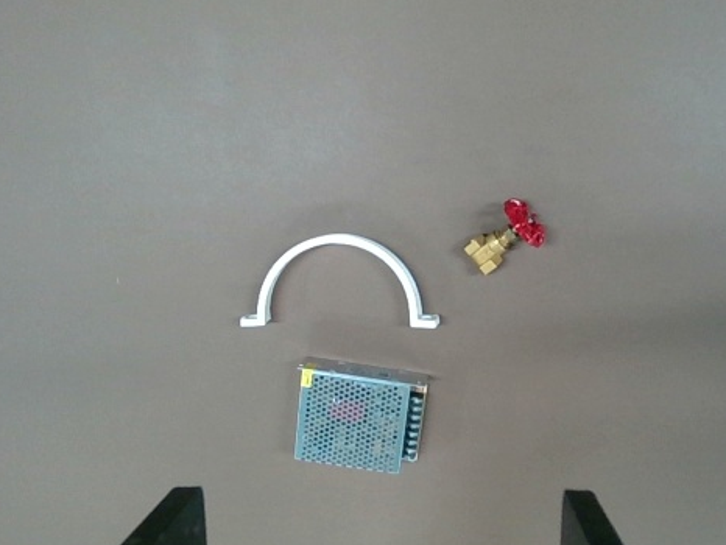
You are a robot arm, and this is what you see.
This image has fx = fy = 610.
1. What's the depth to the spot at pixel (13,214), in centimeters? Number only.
66.2
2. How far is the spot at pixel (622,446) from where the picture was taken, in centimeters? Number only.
60.2
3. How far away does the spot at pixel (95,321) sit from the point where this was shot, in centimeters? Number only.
66.8
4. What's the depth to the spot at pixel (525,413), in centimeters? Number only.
61.3
